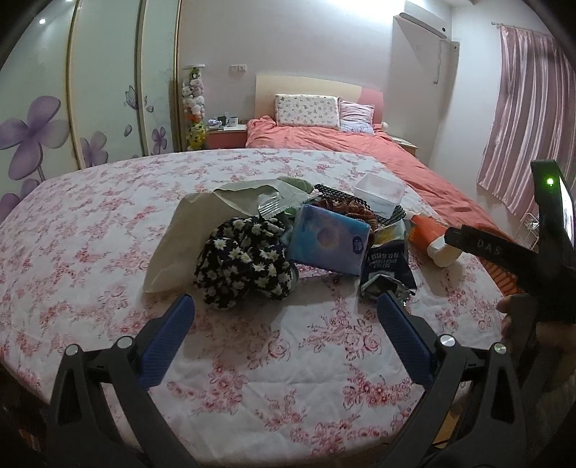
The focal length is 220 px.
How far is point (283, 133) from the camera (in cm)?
171.2
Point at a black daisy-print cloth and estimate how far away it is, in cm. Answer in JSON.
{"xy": [245, 263], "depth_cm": 14.4}
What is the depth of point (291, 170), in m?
0.417
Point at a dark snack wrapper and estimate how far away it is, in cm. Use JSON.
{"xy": [387, 266], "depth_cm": 20.0}
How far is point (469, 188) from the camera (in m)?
2.045
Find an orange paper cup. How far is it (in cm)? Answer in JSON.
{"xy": [432, 238], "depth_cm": 22.4}
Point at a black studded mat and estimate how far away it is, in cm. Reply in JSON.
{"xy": [342, 196], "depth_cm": 28.1}
